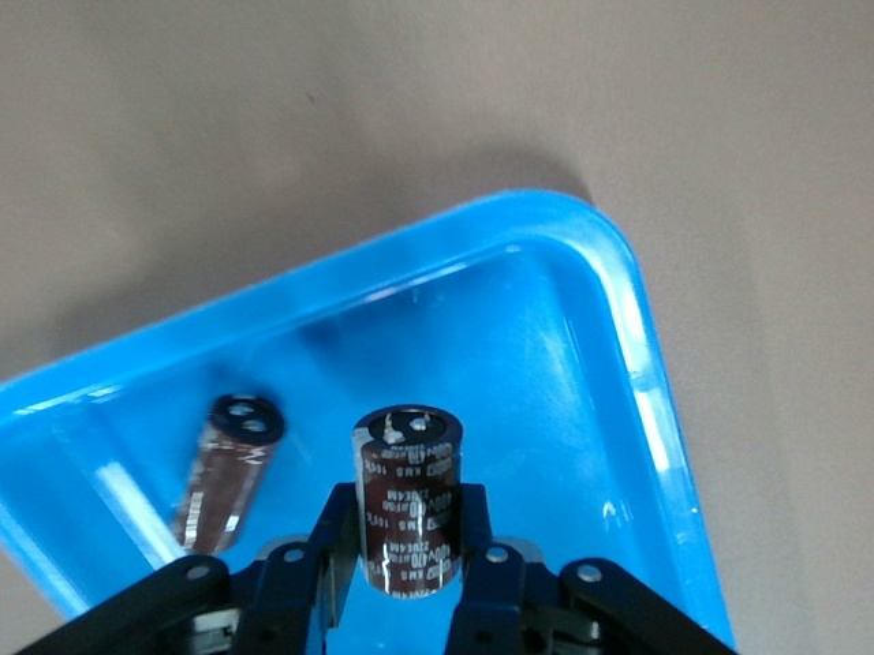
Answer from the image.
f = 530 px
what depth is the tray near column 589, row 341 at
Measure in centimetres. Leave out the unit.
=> 18
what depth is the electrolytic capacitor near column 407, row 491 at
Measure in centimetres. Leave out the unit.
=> 14
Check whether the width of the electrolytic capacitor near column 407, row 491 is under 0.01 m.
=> No
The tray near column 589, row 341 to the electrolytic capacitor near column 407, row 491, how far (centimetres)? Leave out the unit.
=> 9
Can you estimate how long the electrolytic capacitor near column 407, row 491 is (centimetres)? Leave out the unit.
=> 5
